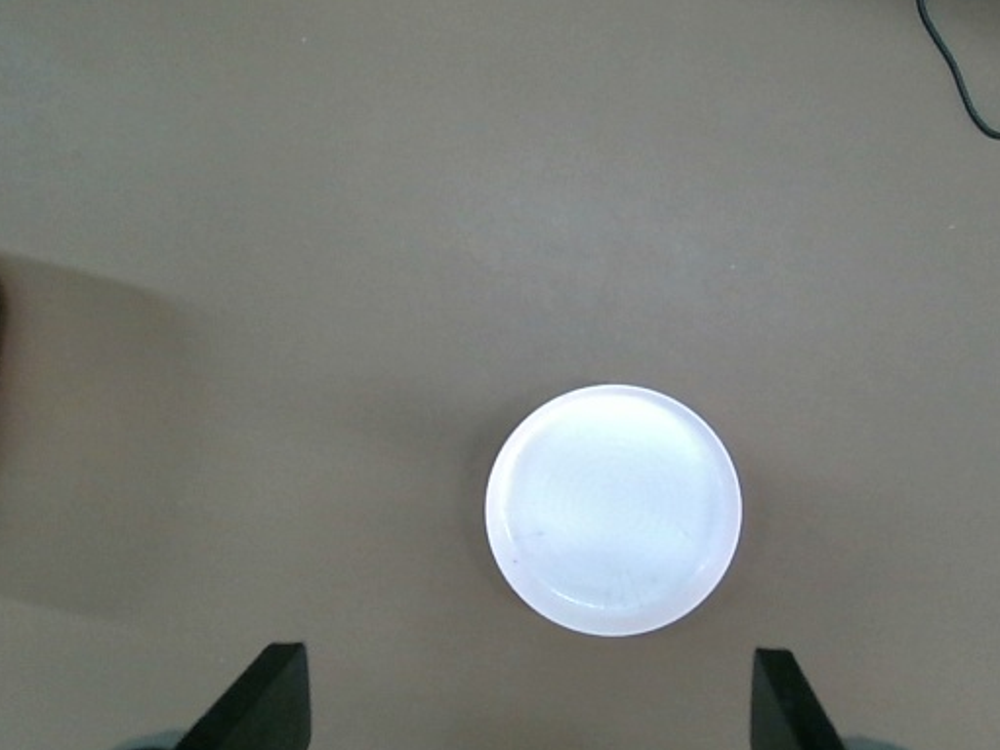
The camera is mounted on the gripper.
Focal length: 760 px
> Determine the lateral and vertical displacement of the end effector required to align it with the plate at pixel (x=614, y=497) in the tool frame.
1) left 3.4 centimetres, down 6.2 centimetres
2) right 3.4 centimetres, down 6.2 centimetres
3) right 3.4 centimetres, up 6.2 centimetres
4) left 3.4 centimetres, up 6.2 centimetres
2
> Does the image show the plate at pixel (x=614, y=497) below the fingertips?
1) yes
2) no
2
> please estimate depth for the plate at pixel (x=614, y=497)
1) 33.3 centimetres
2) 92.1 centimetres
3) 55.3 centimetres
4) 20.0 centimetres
3
